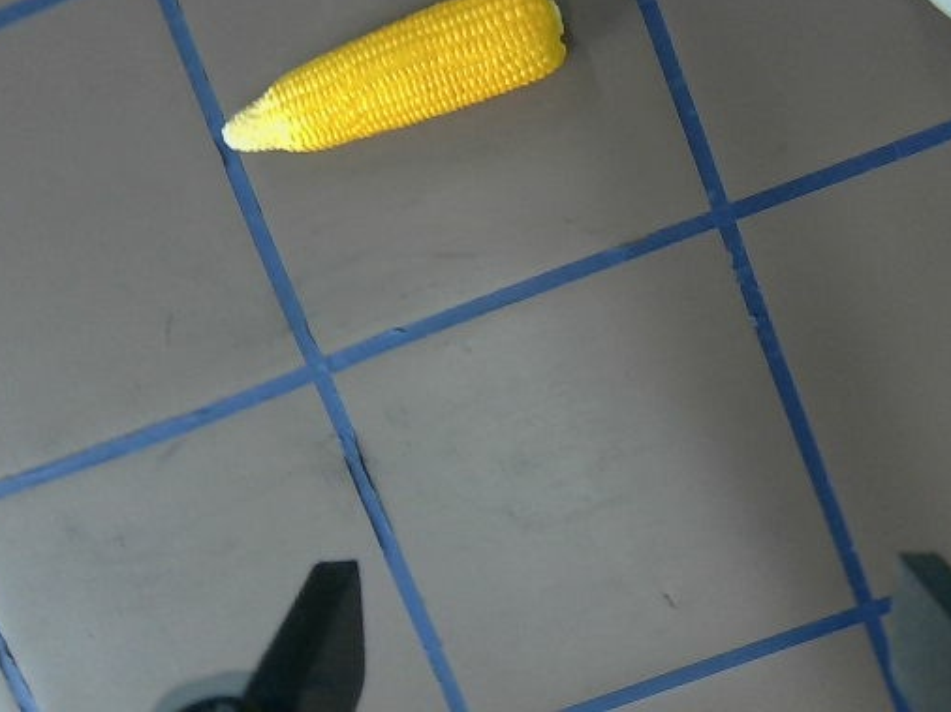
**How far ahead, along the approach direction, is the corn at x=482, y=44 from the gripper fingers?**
It's 10.7 inches.

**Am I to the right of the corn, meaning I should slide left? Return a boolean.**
True

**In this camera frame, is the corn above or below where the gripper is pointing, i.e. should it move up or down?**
Direction: up.

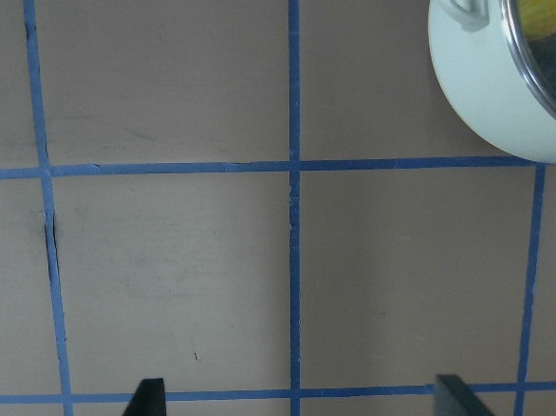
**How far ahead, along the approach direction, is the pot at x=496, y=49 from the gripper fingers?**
It's 5.7 inches.

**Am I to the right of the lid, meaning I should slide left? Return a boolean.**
False

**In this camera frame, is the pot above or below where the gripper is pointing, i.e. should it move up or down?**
Direction: up.

